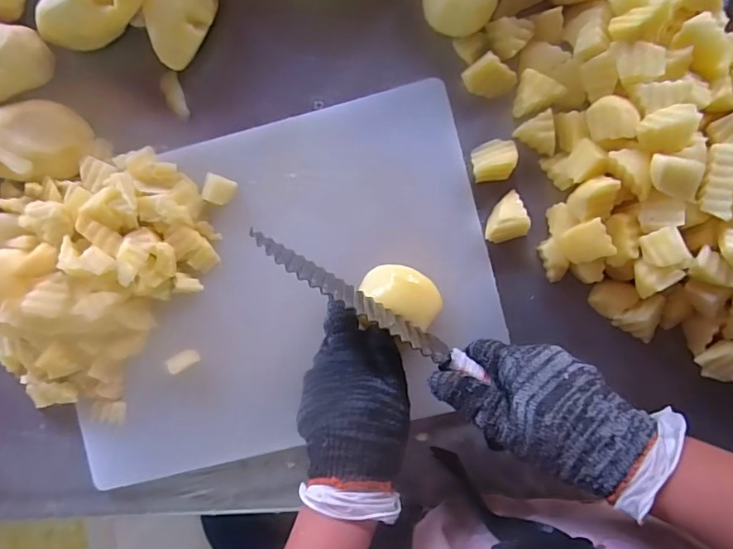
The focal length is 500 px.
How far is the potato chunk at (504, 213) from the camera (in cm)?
37.7
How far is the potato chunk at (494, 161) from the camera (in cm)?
38.1
